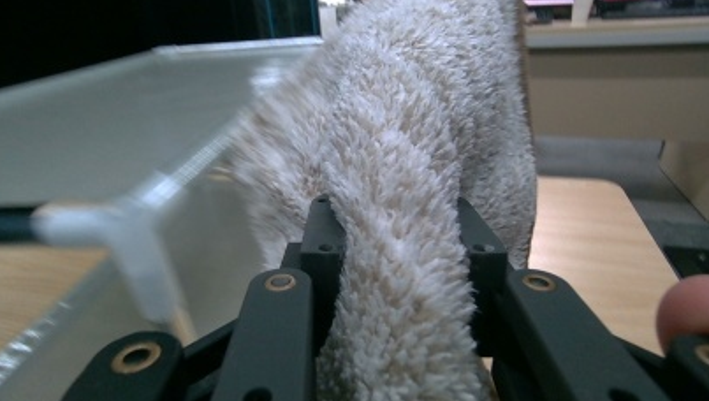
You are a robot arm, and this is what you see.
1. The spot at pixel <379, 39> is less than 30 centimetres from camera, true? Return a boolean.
True
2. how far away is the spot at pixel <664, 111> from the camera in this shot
136.1 centimetres.
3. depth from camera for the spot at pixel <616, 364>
5.2 centimetres.
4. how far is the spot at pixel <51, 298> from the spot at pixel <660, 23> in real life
183.0 centimetres.
